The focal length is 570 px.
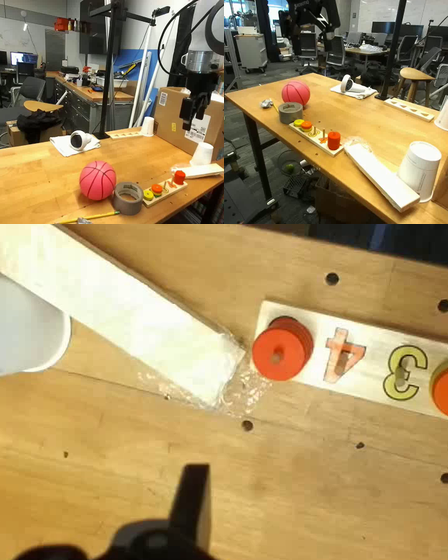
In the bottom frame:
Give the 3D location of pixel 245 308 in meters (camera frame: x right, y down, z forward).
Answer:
(0.017, -0.063, 0.427)

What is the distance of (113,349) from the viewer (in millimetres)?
467

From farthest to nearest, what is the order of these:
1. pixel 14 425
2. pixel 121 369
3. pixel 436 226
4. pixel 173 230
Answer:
pixel 436 226 > pixel 14 425 > pixel 121 369 > pixel 173 230

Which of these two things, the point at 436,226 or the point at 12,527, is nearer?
the point at 12,527

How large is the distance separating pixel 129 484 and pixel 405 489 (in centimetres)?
23.4

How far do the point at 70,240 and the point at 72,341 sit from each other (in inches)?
3.53

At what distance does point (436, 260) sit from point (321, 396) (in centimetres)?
100.4

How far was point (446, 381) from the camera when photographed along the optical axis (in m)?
0.37

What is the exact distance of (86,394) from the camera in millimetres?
486

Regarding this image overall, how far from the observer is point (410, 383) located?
40.1cm

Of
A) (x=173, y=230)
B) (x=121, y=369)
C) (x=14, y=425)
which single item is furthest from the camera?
(x=14, y=425)

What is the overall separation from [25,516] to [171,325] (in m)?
0.25

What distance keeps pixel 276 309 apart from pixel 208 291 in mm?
55

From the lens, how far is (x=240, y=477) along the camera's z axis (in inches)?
18.47

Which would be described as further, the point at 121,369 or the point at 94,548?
the point at 94,548

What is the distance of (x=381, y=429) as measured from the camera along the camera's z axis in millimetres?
425

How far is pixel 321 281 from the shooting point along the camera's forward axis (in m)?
0.41

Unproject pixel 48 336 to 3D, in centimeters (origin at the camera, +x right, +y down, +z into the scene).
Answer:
(-13.6, -4.3, 45.3)

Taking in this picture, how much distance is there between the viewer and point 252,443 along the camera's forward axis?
45.7 cm

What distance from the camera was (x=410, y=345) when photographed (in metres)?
0.39

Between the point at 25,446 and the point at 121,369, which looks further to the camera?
the point at 25,446

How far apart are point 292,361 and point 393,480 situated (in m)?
0.13

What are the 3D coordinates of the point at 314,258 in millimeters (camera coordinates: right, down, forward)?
(65, -95, 403)
